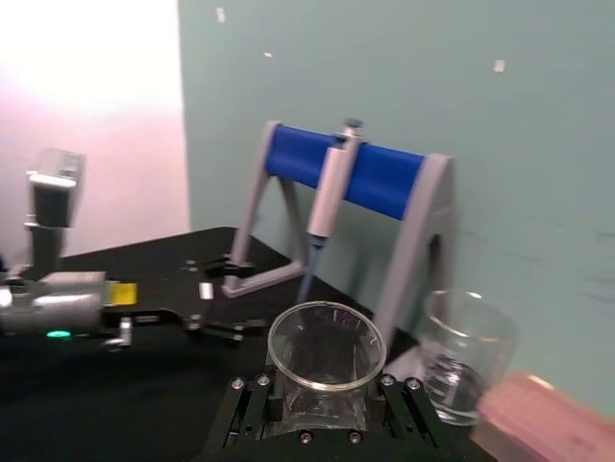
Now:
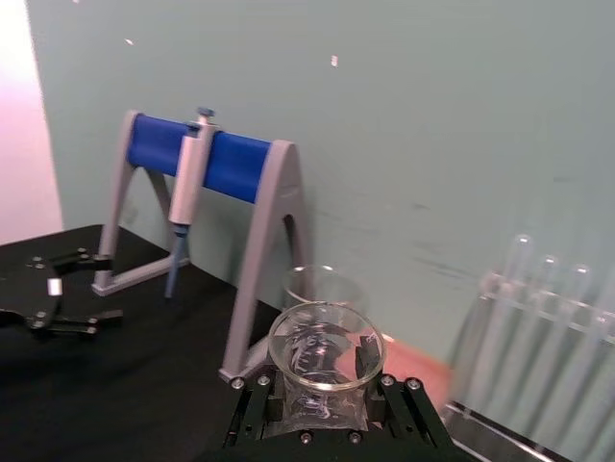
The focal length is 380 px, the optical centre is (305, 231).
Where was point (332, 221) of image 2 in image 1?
[480, 243]
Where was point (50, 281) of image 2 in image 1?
[201, 285]
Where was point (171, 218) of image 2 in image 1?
[310, 230]
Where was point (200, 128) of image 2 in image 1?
[347, 140]
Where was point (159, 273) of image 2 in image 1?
[281, 281]
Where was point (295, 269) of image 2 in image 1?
[435, 291]
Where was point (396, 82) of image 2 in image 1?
[584, 87]
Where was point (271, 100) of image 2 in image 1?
[417, 110]
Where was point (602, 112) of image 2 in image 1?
out of view
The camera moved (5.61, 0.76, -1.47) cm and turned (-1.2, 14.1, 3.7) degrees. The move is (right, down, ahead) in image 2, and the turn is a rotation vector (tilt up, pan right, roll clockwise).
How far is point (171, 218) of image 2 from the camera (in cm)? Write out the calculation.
Same point in image 1: (310, 230)
Lens distortion: small
With the camera's turn undone = (310, 230) rotated by (1.2, -14.1, -3.7) degrees = (215, 225)
Disparity in x = 215 − 171 = 44 px
Pixels from centre = 215 − 305 = -90 px
Depth = (focal length × move right − pixels from centre × move ahead) ÷ disparity = (380 × 5.61 − (-90) × (-1.47)) ÷ 44 = (2131.8 − 132.3) ÷ 44 = 1999.5 ÷ 44 = 45.4 cm
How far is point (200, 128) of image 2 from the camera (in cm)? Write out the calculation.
Same point in image 1: (347, 140)
Lens distortion: small
With the camera's turn undone = (347, 140) rotated by (1.2, -14.1, -3.7) degrees = (247, 132)
Disparity in x = 247 − 200 = 47 px
Pixels from centre = 247 − 305 = -58 px
Depth = (focal length × move right − pixels from centre × move ahead) ÷ disparity = (380 × 5.61 − (-58) × (-1.47)) ÷ 47 = (2131.8 − 85.26) ÷ 47 = 2046.54 ÷ 47 = 43.5 cm
